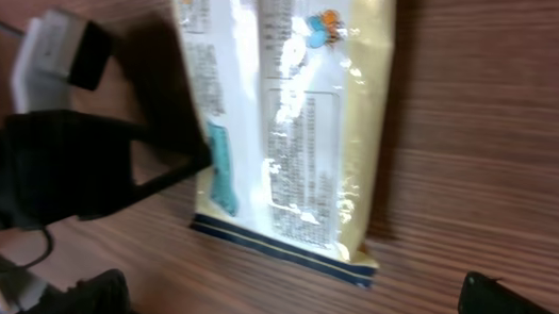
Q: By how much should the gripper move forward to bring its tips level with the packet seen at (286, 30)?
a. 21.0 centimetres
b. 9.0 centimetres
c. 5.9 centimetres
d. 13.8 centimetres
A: b.
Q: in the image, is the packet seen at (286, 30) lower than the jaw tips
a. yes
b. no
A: b.
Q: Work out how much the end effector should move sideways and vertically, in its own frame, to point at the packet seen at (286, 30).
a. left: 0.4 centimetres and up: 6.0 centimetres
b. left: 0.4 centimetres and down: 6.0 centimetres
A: a.
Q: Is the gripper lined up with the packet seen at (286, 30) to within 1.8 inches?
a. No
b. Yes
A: a.
